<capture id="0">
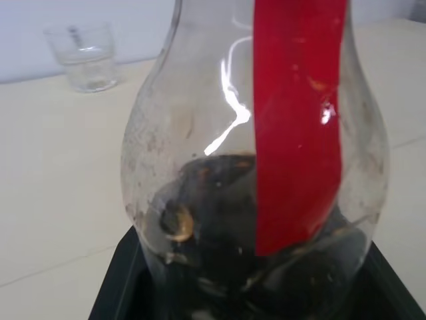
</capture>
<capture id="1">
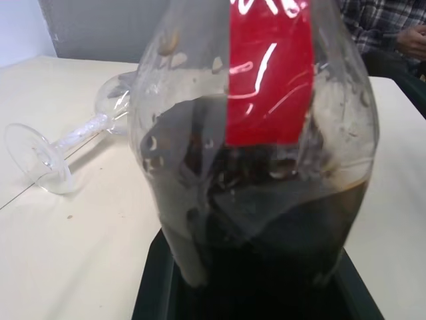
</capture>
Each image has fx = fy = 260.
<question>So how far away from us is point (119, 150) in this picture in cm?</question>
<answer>30.1cm</answer>
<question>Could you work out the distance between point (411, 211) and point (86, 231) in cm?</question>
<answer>26.4cm</answer>
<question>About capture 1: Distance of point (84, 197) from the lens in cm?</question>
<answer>24.2cm</answer>
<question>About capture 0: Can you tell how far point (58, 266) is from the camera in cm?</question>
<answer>17.2cm</answer>
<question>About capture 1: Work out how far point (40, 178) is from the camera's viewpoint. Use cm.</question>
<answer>25.9cm</answer>
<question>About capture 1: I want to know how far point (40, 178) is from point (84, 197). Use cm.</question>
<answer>5.8cm</answer>
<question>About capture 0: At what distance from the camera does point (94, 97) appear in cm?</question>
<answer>38.4cm</answer>
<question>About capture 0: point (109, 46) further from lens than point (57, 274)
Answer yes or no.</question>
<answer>yes</answer>
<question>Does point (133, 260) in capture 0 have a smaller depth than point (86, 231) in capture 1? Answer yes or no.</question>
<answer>yes</answer>
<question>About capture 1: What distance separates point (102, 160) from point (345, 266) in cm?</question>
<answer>26.9cm</answer>
